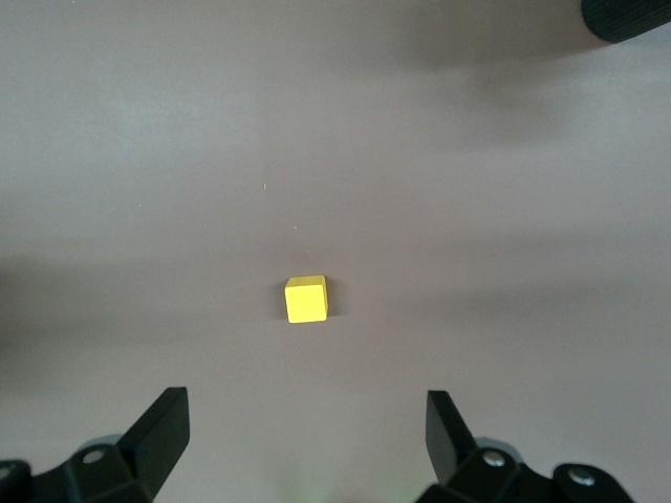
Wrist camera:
Along the tool axis, the small bright-yellow cube located at (304, 290) sits beyond the tool tip by 34.8 cm.
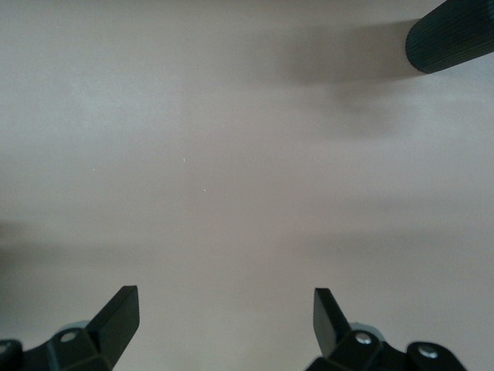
Along the tool axis, the black cylinder located at (455, 34) sits beyond the tool tip by 24.6 cm.
